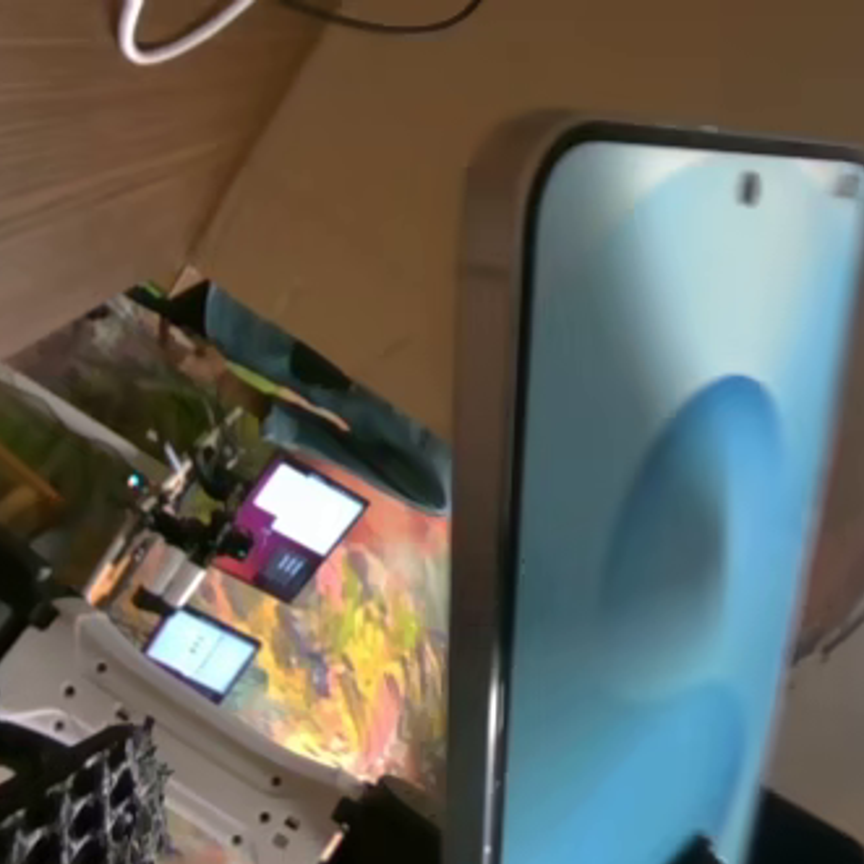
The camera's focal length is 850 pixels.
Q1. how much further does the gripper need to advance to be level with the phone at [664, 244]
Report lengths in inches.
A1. 0.7in

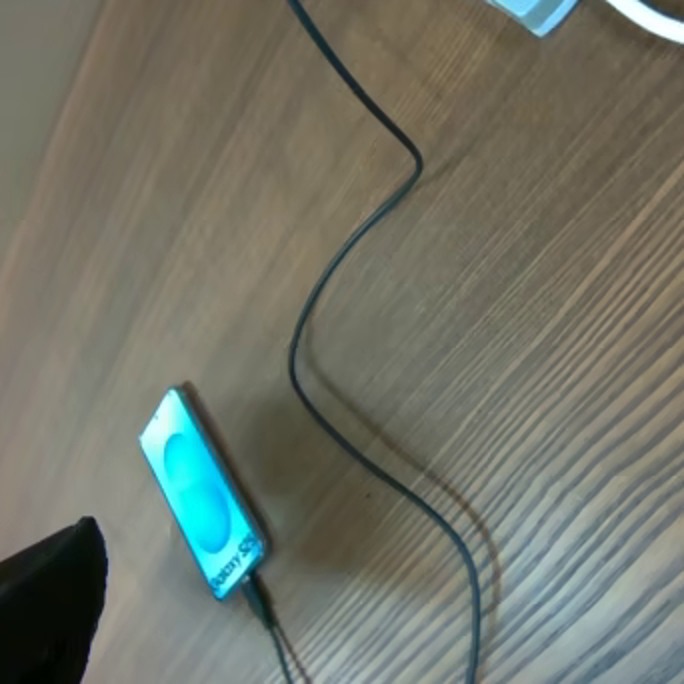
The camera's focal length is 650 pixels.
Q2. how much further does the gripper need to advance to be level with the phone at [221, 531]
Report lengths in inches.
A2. 10.7in

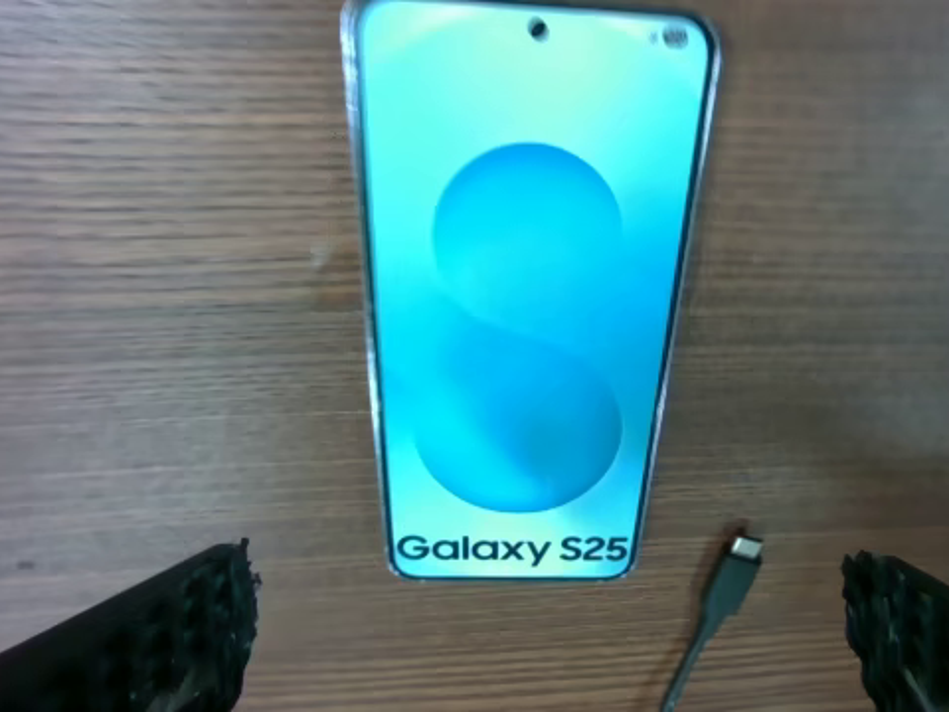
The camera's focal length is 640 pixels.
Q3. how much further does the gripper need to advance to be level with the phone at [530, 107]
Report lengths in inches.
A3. 2.6in

